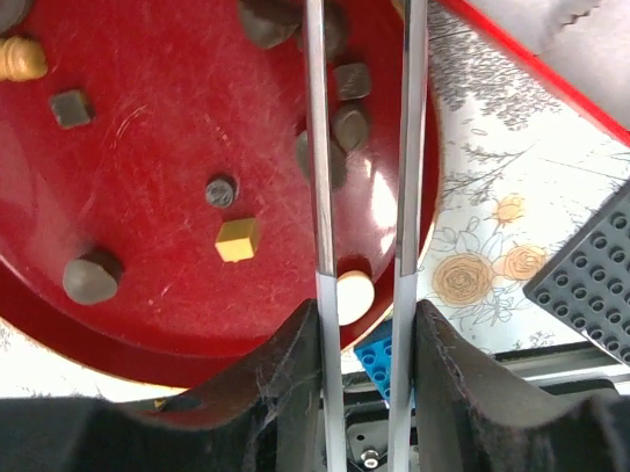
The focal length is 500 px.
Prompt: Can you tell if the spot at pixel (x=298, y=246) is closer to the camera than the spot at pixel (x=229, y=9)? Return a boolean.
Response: false

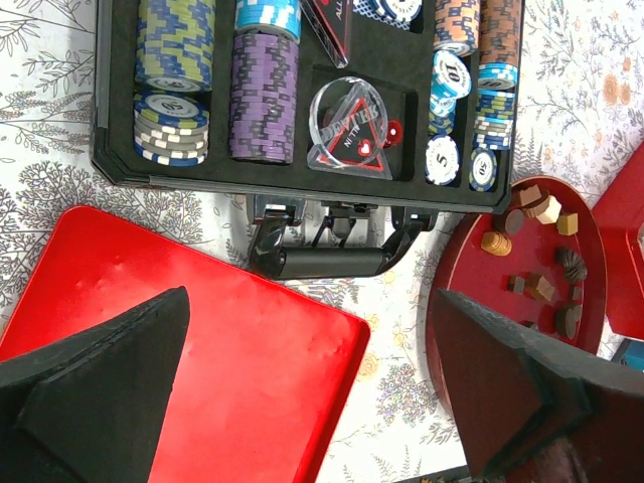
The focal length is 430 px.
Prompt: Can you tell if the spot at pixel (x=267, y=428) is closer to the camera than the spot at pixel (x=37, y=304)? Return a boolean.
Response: false

